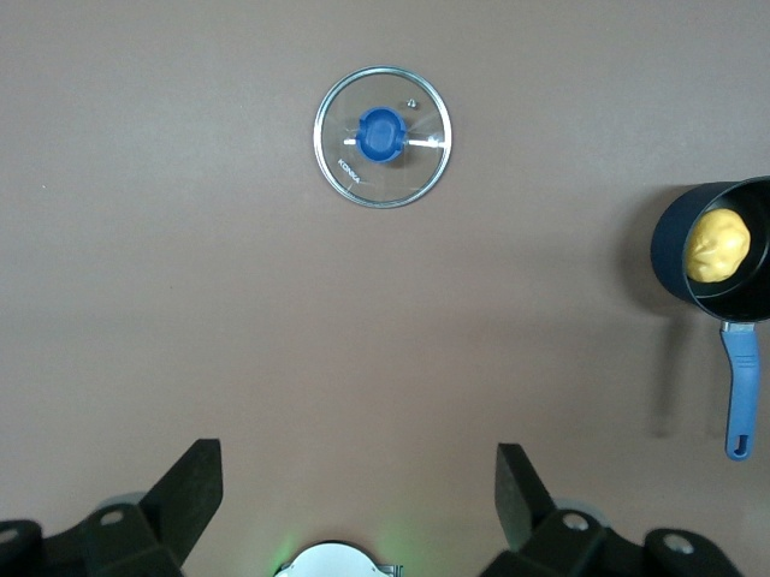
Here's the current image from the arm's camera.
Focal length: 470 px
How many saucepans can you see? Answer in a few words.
One saucepan
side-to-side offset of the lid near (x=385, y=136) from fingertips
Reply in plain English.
In the left-right direction, the lid near (x=385, y=136) is displaced from the claw by 0.006 m to the right.
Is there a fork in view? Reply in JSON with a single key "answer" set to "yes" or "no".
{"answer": "no"}
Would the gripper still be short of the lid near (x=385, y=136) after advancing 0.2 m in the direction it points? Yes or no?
yes
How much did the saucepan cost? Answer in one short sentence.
I can't tell the saucepan's price from this photo.
